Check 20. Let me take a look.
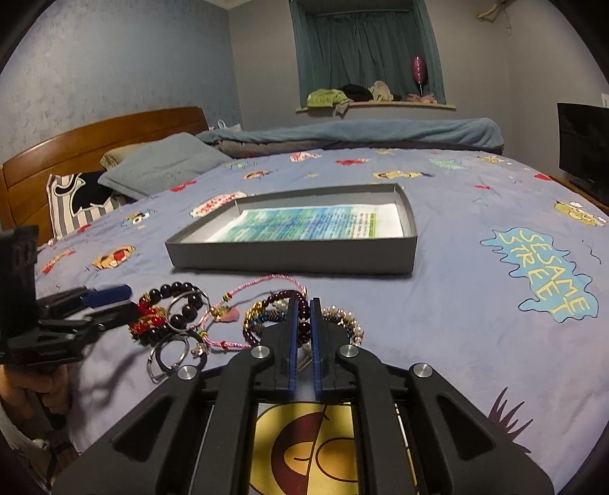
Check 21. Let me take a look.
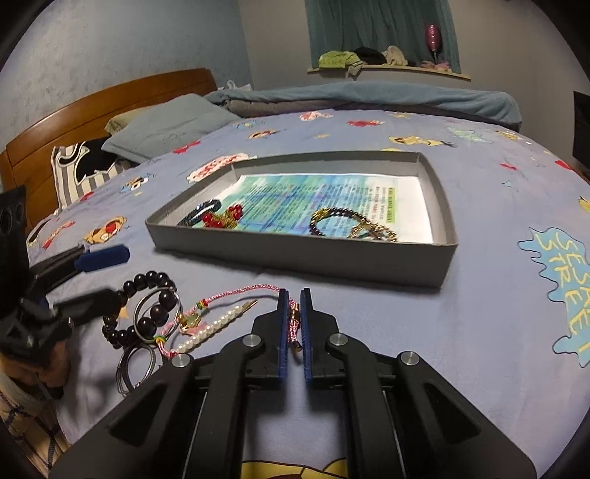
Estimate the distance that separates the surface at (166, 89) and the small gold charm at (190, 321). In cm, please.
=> 168.4 cm.
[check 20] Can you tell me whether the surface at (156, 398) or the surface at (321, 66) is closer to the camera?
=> The surface at (156, 398).
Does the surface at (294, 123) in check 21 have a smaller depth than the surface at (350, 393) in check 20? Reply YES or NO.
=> NO.
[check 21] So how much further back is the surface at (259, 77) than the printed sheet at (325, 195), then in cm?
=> 175.7 cm.
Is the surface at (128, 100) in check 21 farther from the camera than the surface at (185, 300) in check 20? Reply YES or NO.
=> YES.
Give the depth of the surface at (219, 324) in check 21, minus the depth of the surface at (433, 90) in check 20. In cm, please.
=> -154.1 cm.
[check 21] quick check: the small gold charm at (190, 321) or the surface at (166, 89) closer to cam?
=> The small gold charm at (190, 321).
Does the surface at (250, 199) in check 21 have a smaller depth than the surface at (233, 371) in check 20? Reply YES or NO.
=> NO.
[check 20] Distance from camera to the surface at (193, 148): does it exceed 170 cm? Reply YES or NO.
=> NO.
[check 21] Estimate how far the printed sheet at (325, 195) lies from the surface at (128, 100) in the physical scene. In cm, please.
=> 147.0 cm.
